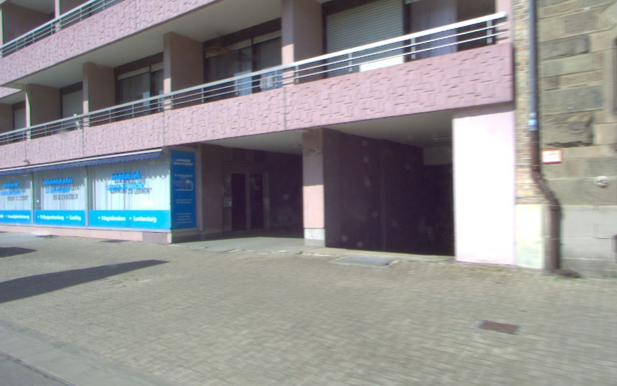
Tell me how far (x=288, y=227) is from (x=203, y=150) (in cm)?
463

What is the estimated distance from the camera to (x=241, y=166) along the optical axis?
14.3 m

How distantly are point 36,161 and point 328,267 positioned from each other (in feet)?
46.6

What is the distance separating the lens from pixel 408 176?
45.3ft

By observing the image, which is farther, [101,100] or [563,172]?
[101,100]

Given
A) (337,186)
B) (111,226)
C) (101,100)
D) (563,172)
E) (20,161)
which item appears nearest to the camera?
(563,172)

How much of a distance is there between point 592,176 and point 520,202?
1.05 meters

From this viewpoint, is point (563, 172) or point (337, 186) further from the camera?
point (337, 186)

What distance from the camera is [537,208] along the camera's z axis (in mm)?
6600

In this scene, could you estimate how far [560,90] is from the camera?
6.30 metres

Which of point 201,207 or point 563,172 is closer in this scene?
point 563,172

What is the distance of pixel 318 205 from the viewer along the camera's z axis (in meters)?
10.3

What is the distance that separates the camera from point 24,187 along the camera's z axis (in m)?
18.3

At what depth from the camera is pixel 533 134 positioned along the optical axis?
6476 millimetres

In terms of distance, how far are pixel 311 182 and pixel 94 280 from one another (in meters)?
4.95

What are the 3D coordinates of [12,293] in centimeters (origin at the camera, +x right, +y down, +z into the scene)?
(-472, 155, 715)

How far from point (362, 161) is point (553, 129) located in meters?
5.91

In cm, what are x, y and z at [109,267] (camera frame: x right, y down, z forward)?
(-395, 143, 884)

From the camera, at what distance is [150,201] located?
42.7 feet

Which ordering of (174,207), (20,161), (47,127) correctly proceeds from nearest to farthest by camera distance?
(174,207) → (47,127) → (20,161)

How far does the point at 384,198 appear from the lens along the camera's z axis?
12576 mm

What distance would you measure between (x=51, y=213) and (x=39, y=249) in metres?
5.13

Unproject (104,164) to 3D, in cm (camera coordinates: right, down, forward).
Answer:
(-657, -89, 1440)
